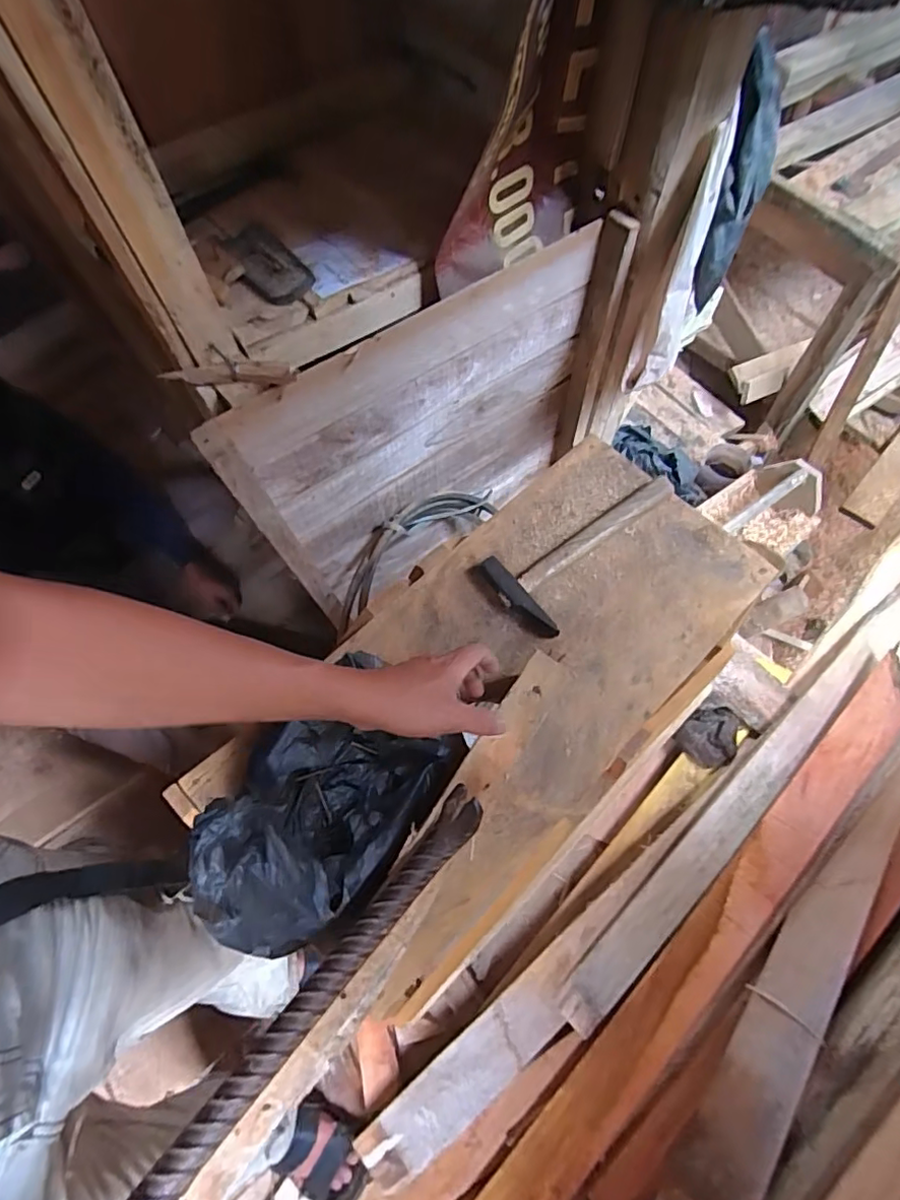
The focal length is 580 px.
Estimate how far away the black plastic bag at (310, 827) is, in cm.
50.4
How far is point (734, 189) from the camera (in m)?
0.682
